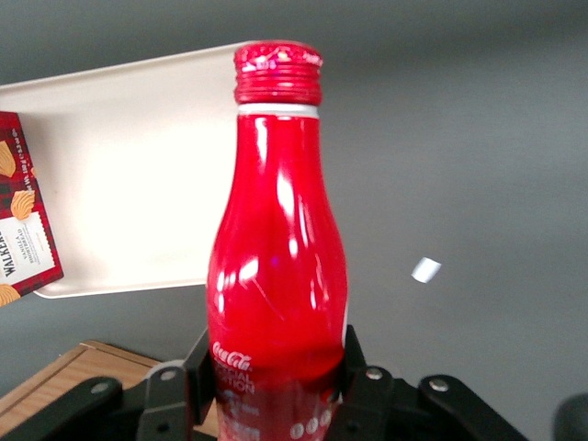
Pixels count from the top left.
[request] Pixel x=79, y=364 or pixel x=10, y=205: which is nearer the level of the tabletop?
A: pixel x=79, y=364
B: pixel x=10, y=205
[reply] A
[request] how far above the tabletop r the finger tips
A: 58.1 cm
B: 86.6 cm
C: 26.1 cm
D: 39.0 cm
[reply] C
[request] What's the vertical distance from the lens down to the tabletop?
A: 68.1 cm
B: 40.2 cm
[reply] B
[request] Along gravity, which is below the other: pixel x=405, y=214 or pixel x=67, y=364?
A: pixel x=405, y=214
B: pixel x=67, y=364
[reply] A
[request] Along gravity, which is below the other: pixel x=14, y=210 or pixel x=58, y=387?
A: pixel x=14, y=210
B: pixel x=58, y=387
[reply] A
